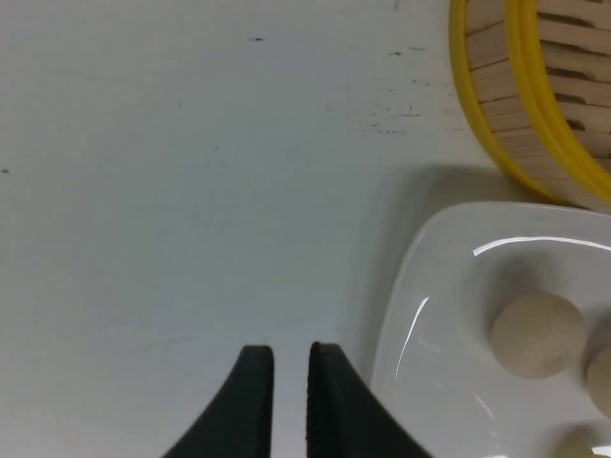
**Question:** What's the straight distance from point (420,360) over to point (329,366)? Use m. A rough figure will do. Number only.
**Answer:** 0.25

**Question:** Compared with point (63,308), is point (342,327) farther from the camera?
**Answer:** Yes

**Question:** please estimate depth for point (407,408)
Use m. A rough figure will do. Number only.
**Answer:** 0.34

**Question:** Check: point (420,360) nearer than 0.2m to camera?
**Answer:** No

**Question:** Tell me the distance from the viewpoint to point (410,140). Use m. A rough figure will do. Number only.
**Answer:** 0.34

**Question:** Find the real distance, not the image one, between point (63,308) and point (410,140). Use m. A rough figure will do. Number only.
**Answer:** 0.21

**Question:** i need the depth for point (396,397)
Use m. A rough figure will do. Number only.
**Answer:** 0.34

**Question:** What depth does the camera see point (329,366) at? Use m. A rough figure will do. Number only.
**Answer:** 0.10

